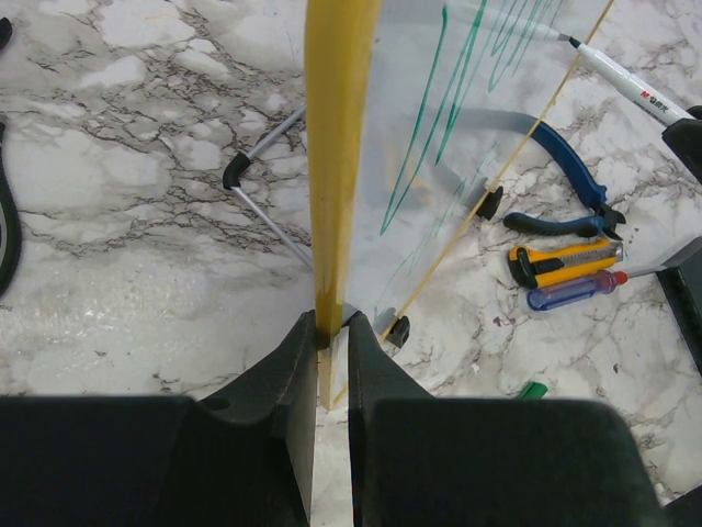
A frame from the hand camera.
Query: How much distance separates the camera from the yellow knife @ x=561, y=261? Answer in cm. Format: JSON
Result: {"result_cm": 38.3}
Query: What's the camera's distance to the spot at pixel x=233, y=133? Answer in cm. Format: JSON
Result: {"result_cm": 29.7}
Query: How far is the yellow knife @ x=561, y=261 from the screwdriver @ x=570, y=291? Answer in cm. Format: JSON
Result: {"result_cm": 2.9}
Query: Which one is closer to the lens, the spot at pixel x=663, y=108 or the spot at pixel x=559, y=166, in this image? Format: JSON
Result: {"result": "spot at pixel x=663, y=108"}
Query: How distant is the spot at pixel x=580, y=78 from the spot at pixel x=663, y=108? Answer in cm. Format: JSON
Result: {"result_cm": 29.8}
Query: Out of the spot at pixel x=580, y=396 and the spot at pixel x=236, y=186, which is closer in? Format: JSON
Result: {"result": "spot at pixel x=236, y=186"}
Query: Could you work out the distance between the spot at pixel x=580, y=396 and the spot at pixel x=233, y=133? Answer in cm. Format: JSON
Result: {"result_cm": 37.3}
